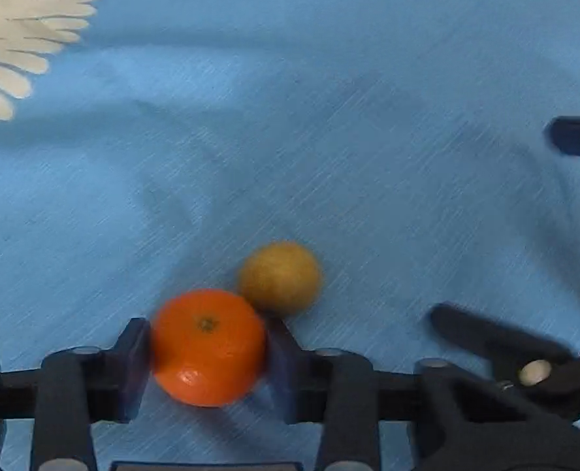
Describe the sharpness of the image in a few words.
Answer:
Soft and slightly blurry
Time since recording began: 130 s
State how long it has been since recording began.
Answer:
It has been 130 seconds since recording began.
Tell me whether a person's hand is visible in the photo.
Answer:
No, there is no person's hand in view.
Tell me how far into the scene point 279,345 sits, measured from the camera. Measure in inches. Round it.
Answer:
5 inches.
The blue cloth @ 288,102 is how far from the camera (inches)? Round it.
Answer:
8 inches.
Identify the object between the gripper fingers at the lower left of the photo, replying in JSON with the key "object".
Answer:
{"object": "mandarin"}
